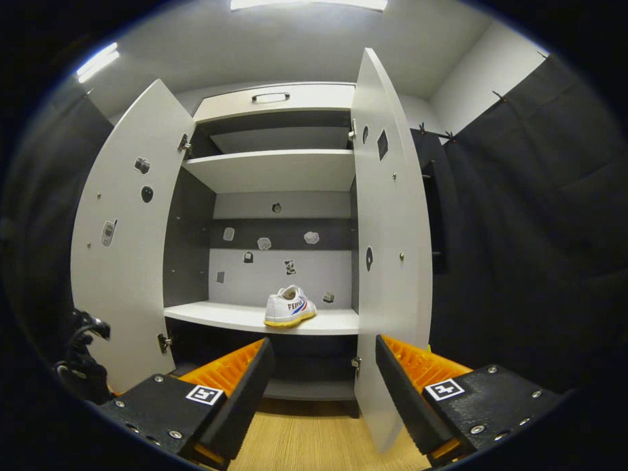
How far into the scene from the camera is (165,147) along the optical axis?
41.0 centimetres

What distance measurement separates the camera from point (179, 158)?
1.575 ft

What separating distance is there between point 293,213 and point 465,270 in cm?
79.9

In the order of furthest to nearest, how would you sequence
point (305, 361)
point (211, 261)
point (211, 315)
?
point (211, 261) > point (305, 361) > point (211, 315)

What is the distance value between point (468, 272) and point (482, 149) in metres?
0.69

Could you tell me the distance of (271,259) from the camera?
2.365ft

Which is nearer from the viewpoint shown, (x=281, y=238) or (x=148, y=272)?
(x=148, y=272)

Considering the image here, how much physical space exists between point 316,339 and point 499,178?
1045 millimetres

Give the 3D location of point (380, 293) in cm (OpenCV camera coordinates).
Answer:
(8.9, 8.8, 27.0)

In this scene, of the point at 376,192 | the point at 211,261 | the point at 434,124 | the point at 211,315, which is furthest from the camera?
the point at 434,124

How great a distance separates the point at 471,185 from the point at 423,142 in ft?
1.30

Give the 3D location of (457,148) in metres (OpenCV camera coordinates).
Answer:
(0.801, -0.558, 0.930)

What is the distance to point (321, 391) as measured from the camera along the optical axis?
1.293ft

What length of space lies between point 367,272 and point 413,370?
269mm

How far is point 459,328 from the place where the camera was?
2.350 ft

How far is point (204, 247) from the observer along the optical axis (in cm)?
68.5

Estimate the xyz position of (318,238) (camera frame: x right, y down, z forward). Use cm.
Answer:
(1.5, 1.0, 73.2)

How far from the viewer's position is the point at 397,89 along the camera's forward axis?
6.029ft

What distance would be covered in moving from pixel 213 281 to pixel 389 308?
0.66m

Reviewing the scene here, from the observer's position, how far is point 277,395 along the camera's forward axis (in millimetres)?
366

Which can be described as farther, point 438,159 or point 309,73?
point 309,73

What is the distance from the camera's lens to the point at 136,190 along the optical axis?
0.34m

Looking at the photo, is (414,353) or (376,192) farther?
(376,192)
